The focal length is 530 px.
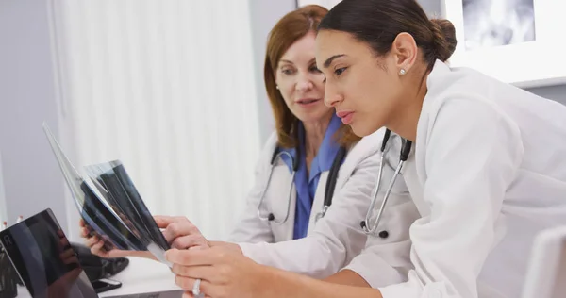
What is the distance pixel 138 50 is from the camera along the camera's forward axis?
2832mm

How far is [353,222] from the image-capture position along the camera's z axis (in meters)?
1.33

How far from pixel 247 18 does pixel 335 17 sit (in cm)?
189

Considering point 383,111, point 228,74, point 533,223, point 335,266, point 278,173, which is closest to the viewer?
point 533,223

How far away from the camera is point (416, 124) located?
1.00 meters

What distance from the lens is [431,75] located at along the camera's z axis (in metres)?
0.89

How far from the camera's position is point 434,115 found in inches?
31.9

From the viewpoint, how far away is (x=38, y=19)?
2.89 meters

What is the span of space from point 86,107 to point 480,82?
2450 mm

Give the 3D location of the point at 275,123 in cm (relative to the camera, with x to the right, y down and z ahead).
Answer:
(-2, -8, 173)

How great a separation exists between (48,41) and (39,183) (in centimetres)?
78

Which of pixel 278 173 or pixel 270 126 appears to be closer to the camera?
pixel 278 173

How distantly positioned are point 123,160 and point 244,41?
2.98ft

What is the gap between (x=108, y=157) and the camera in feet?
9.49

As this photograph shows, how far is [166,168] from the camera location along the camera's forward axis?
2852mm

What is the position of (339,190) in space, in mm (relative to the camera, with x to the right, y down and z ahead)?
(147, 110, 1397)

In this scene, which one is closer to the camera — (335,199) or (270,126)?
(335,199)

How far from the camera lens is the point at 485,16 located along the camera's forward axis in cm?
219

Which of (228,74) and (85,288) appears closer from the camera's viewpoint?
(85,288)

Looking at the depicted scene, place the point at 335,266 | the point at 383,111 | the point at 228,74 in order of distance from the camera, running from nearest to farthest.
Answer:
the point at 383,111 < the point at 335,266 < the point at 228,74

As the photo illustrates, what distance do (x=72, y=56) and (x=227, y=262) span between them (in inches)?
95.3

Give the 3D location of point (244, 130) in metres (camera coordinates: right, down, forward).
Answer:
(-0.20, -0.10, 2.84)

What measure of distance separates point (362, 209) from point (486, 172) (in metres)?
0.63
